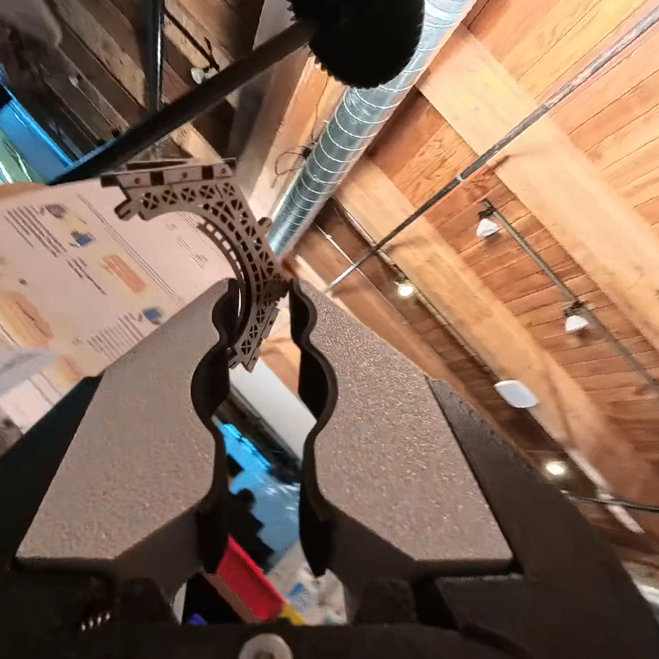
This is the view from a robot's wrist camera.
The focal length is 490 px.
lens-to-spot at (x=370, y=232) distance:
3.77 meters
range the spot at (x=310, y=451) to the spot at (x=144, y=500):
0.03 meters
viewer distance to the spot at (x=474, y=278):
3.91 meters
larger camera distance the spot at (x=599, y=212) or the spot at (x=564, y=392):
the spot at (x=564, y=392)
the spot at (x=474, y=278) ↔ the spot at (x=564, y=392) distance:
1.09 meters
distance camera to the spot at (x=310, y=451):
0.08 meters
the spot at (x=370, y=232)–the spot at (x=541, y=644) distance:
3.80 meters
